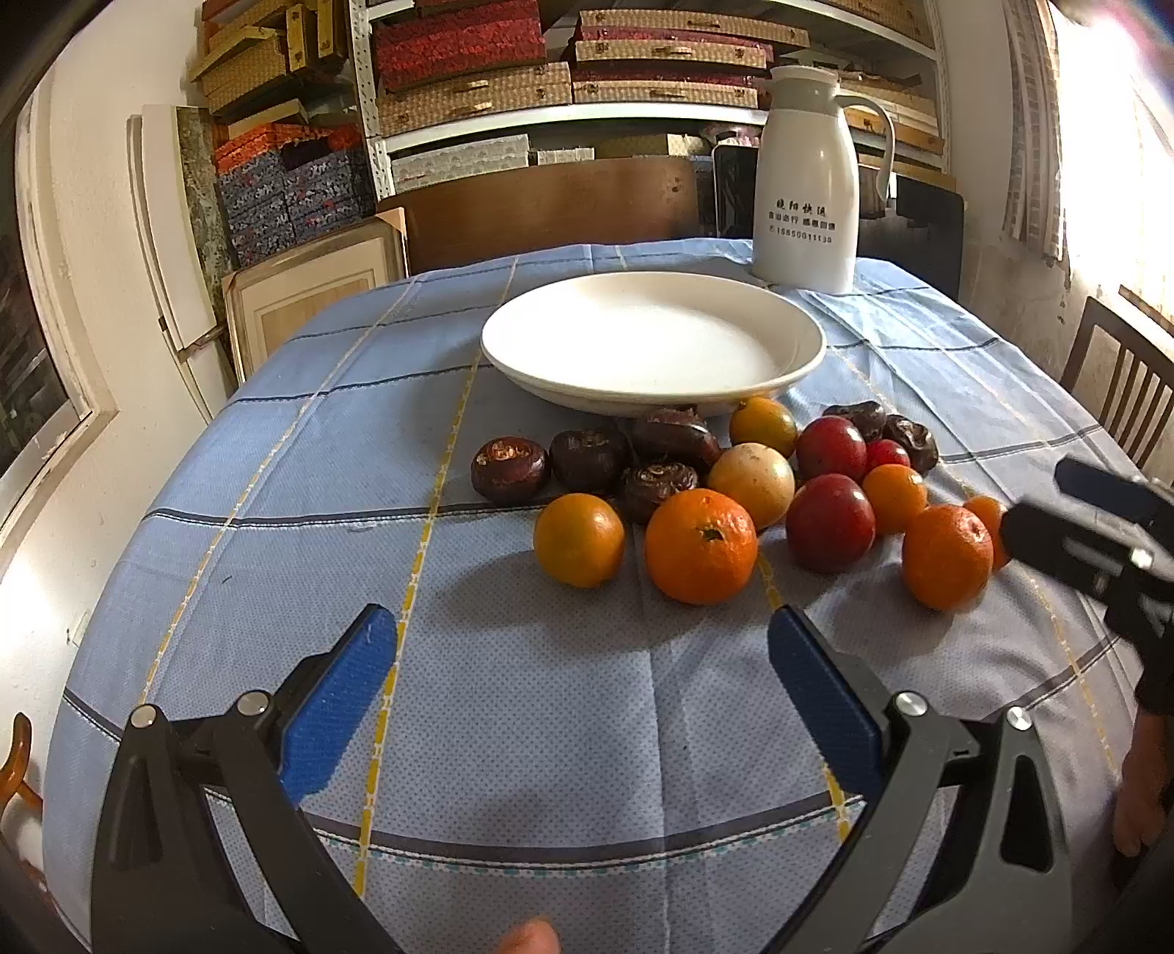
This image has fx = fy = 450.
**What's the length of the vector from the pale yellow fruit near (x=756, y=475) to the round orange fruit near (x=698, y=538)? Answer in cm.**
5 cm

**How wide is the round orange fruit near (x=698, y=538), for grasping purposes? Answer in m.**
0.04 m

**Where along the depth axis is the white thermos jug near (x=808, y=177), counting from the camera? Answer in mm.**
377 mm

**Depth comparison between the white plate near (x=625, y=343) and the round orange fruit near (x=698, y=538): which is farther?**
the white plate

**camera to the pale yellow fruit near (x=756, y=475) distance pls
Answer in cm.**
19 cm

